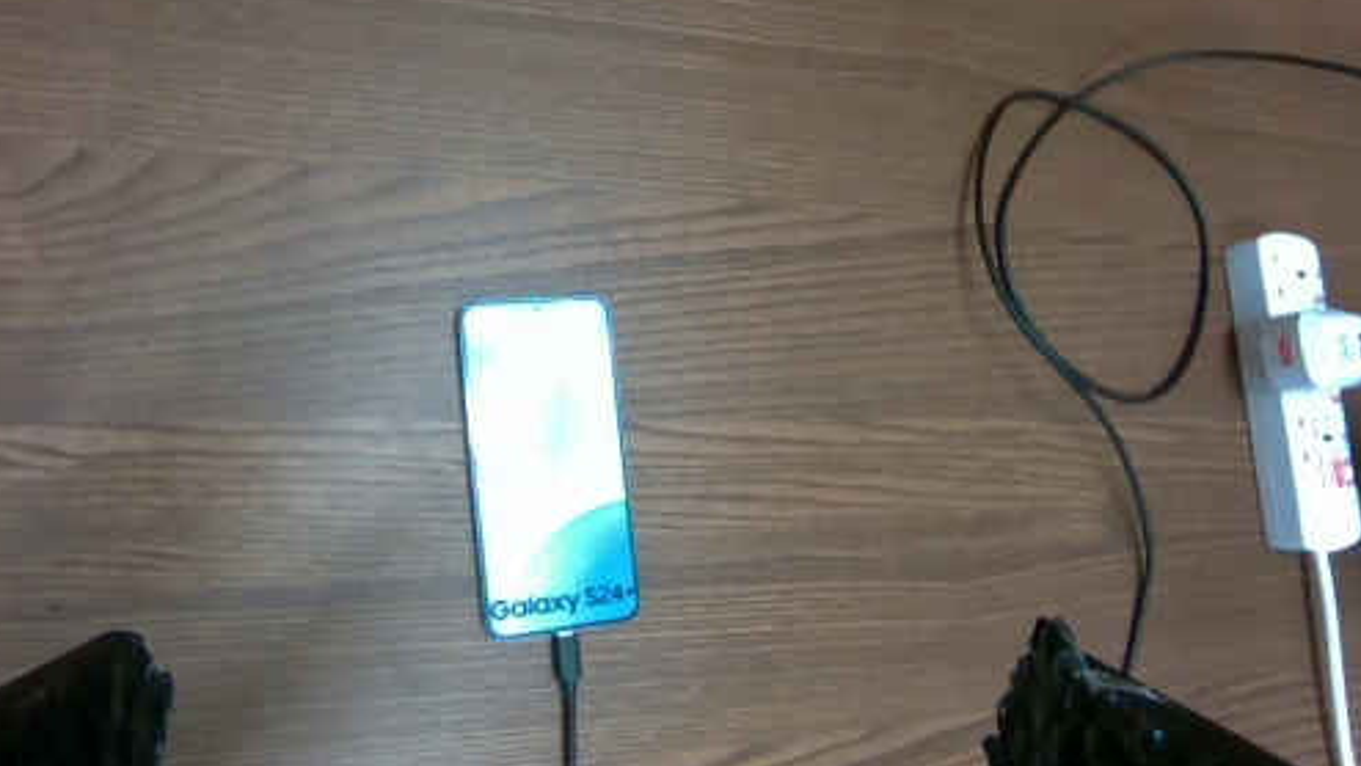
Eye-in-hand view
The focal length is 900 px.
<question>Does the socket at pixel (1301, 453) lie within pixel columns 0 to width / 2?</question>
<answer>No.</answer>
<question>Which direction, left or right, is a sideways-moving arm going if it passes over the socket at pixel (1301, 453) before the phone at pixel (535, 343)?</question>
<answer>Left.</answer>
